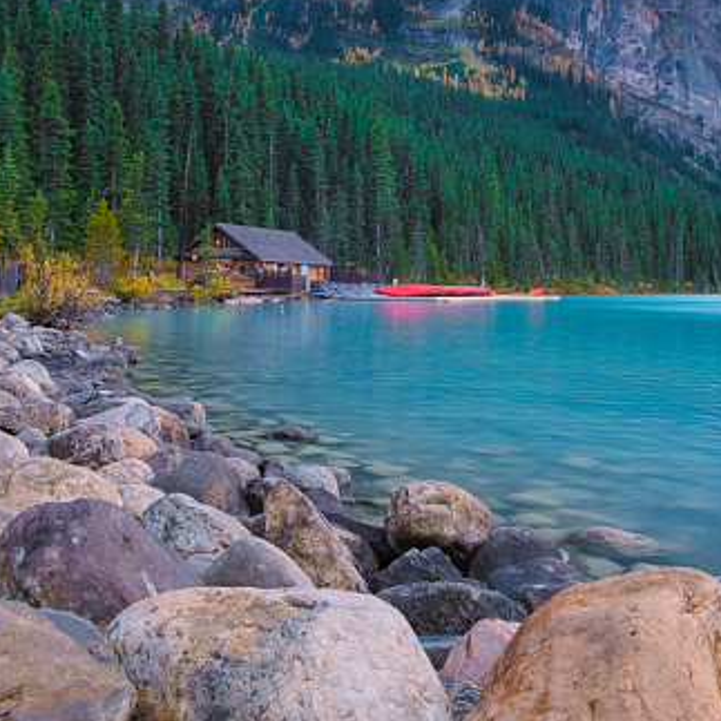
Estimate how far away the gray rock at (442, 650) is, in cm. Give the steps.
Edges: (418, 639), (462, 639)
Physical size ~ 24.9 cm
Apparent size = 462 - 418 = 44 px
Focal length ~ 750 px
Depth = focal length * physical size / apparent size = 750 * 24.9 / 44 = 424.4 cm
